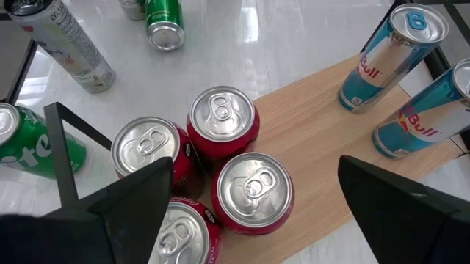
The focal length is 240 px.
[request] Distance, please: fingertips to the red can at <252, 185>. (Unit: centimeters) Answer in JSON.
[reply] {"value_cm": 7.5}
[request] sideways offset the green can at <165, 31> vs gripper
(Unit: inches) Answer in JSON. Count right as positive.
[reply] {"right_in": -5.0}
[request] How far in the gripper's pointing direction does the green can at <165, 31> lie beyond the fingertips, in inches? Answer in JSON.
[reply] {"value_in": 13.3}
